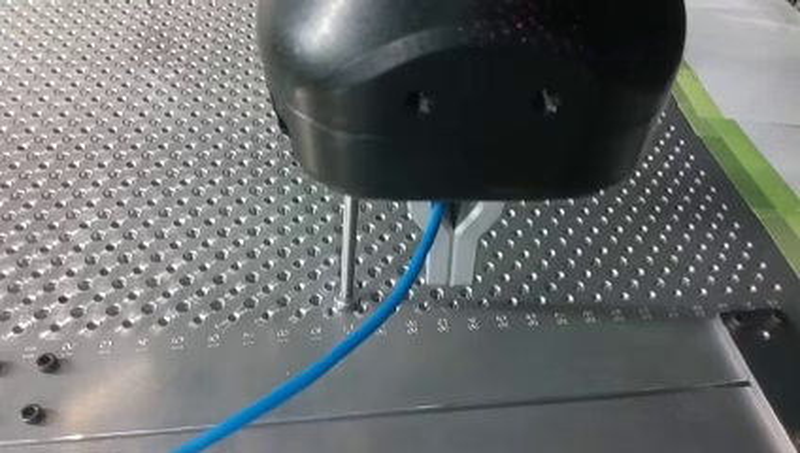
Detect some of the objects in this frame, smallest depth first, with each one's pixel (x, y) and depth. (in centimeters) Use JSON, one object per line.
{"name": "black screw", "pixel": [33, 414], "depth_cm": 30.1}
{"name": "metal rod", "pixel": [350, 204], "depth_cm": 30.2}
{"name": "black screw", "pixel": [48, 363], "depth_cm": 32.0}
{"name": "black metal bracket", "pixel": [768, 342], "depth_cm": 37.6}
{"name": "green tape", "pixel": [776, 204], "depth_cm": 47.5}

